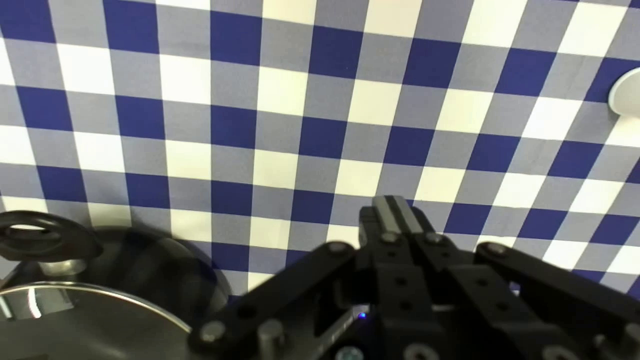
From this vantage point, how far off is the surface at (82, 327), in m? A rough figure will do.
0.46 m or so.
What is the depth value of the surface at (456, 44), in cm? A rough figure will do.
Looks like 33 cm.
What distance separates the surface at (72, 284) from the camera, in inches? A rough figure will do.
The camera is 12 in from the surface at (72, 284).
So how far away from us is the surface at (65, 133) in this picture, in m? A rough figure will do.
About 0.36 m from the camera.
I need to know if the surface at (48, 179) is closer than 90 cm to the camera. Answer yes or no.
yes
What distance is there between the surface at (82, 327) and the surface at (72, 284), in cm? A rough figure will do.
Somewhere around 19 cm.
